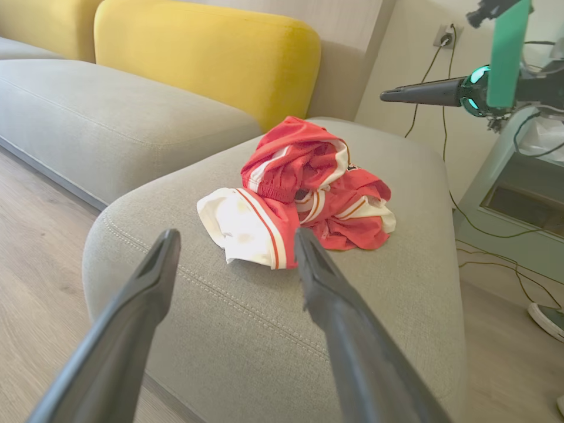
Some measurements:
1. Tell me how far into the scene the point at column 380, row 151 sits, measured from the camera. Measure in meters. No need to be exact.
0.85
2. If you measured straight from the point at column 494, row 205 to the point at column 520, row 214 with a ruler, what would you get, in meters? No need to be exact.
0.09
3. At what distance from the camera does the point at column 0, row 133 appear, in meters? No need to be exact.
0.92
